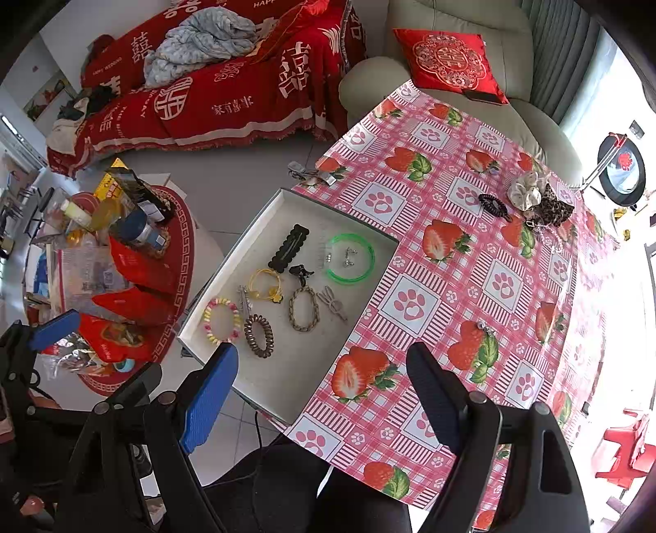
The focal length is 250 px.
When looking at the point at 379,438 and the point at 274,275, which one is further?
the point at 274,275

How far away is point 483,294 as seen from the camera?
1.109 ft

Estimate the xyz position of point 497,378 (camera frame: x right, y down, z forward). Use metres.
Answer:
(0.269, 0.151, 0.295)

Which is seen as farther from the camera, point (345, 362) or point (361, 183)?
point (361, 183)

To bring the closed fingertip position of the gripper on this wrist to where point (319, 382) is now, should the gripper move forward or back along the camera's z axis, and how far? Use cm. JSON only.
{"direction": "forward", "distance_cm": 18.9}

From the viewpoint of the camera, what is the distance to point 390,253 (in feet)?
1.20

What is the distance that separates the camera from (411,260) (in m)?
0.37

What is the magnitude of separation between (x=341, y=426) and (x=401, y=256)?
0.865 ft

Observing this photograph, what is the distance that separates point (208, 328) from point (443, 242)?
1.285 feet

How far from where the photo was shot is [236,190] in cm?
111.3

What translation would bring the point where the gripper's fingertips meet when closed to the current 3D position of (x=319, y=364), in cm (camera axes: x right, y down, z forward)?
(-0.4, 7.7, 19.8)

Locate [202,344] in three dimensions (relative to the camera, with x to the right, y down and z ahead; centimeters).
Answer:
(-18.1, 9.8, 34.5)

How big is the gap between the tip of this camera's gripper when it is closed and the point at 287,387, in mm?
224

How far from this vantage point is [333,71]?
27.57 inches

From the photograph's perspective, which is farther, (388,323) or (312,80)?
(312,80)

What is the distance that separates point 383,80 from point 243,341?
2.855 ft

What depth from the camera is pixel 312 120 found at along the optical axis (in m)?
0.92

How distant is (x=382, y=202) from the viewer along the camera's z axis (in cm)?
40.3

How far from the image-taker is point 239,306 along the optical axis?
0.36 m

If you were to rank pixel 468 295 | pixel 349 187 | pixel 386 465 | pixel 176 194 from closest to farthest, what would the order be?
pixel 386 465 < pixel 468 295 < pixel 349 187 < pixel 176 194

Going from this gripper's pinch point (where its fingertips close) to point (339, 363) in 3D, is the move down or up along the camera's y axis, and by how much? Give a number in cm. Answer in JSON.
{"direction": "down", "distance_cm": 7.7}

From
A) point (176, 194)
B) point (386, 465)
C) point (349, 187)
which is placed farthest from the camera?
point (176, 194)

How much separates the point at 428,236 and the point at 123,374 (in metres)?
0.82

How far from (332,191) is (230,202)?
83.6cm

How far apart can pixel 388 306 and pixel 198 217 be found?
3.516 ft

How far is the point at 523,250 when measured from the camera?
35.2cm

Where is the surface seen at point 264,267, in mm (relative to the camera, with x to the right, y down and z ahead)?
(-87, -18, 379)
